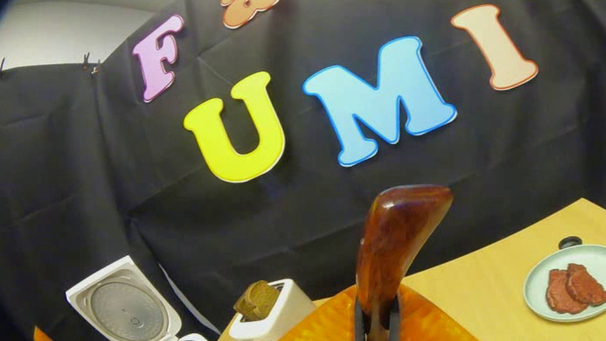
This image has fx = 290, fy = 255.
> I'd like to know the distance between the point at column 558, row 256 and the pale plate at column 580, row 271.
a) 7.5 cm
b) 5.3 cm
a)
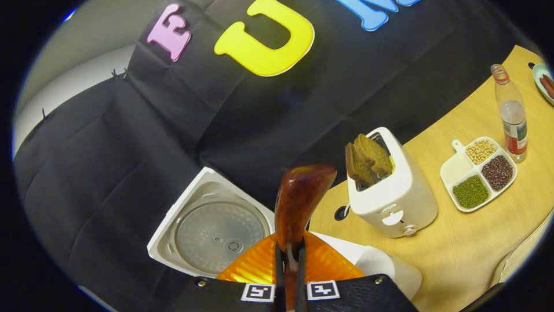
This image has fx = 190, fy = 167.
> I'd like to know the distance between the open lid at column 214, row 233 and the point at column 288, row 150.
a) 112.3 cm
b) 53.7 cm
b)
